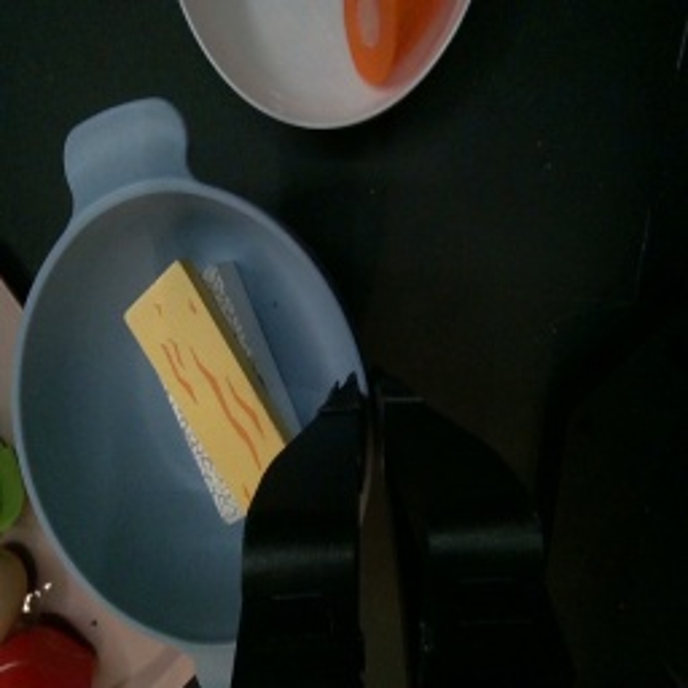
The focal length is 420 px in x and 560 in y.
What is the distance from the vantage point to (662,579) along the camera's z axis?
0.171 metres

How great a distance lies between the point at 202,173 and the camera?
181 mm

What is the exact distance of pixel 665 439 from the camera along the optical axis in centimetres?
15.9

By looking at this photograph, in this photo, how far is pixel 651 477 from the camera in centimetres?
16.3

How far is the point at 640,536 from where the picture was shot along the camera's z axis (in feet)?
0.553

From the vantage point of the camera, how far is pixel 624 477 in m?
0.164

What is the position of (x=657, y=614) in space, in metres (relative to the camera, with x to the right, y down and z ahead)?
(0.129, 0.085, 0.174)

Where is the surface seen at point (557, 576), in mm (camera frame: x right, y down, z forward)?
(89, 74, 177)

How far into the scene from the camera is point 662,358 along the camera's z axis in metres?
0.153

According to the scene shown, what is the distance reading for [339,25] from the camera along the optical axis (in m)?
0.161

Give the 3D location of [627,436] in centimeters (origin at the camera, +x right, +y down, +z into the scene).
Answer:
(10.8, 2.7, 16.1)

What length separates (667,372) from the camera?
0.505ft
